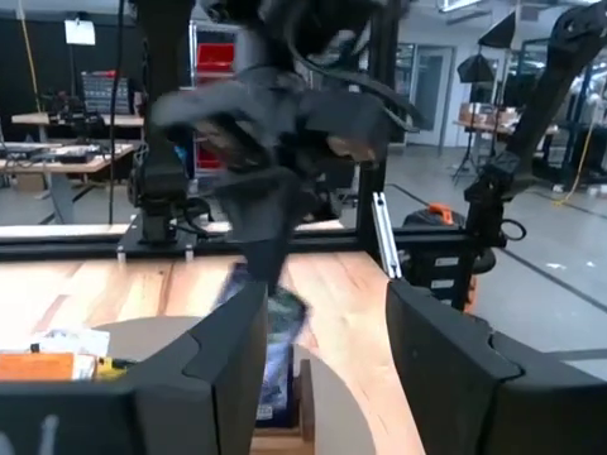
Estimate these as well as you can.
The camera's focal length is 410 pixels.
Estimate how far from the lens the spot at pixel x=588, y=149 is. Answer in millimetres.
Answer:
About 4740 millimetres.
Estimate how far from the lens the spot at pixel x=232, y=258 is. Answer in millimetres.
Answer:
About 680 millimetres.
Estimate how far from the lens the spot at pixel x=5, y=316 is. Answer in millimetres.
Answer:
About 479 millimetres.
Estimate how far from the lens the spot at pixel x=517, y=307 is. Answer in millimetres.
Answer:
About 2323 millimetres.
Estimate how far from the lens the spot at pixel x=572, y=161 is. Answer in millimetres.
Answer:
About 4838 millimetres.
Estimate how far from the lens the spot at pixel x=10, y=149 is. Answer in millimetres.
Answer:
About 1865 millimetres.
